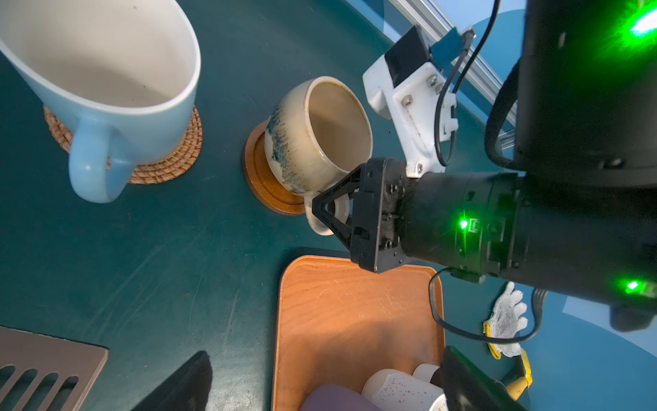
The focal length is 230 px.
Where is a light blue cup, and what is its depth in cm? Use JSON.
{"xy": [106, 59], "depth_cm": 15.9}
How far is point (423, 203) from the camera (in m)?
0.132
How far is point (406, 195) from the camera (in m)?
0.140
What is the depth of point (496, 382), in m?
0.505
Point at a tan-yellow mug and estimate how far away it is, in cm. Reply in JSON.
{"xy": [309, 134], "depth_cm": 17.7}
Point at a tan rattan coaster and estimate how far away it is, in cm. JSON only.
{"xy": [163, 172], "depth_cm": 20.4}
